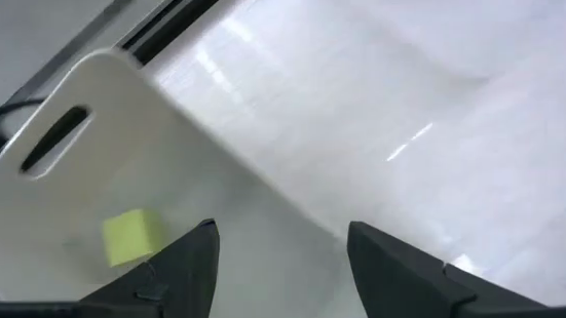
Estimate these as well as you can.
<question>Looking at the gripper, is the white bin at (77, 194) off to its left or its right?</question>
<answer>Left, that's it.</answer>
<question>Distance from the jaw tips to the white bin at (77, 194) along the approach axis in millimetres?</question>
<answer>About 119 mm along the axis.</answer>
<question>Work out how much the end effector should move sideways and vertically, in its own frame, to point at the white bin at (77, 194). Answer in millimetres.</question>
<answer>Shift 136 mm left and 37 mm down.</answer>
